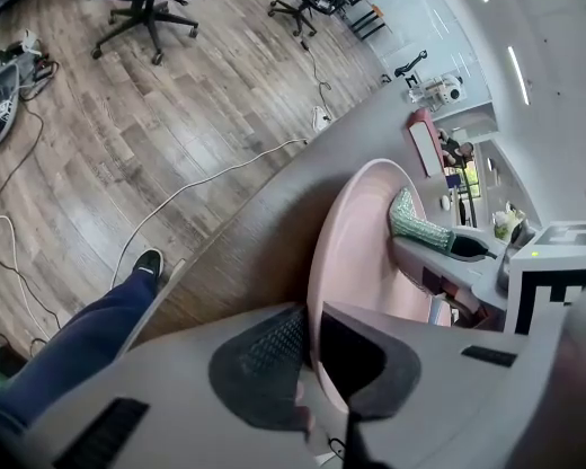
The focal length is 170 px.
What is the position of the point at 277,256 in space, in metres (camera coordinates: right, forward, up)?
(-0.009, 0.104, -0.013)

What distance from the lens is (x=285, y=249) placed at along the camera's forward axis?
0.108 m

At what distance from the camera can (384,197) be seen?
167mm

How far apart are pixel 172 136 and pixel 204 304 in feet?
3.024

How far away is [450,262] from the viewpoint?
10.5 cm

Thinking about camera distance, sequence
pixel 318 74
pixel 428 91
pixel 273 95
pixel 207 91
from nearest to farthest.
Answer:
pixel 428 91, pixel 207 91, pixel 273 95, pixel 318 74

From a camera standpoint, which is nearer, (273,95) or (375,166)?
(375,166)

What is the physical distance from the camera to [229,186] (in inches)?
32.53

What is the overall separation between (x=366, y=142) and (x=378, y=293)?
0.181m

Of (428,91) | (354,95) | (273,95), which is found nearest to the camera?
(428,91)

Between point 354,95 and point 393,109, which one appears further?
point 354,95

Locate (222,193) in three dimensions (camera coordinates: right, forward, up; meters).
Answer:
(-0.350, 0.807, 0.198)

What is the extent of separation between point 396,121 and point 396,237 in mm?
301

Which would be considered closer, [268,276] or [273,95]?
[268,276]

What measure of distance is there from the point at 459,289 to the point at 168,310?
0.178 meters

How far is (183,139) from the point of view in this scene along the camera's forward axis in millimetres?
684

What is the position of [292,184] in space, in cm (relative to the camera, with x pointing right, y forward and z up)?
(-0.1, 11.4, 3.4)

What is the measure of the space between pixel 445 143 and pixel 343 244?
339.7 cm

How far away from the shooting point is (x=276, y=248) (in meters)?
0.105

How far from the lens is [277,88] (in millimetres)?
994

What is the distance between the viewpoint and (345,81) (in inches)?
60.48

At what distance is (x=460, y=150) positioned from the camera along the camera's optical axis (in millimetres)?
1809

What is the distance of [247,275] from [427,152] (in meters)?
0.530
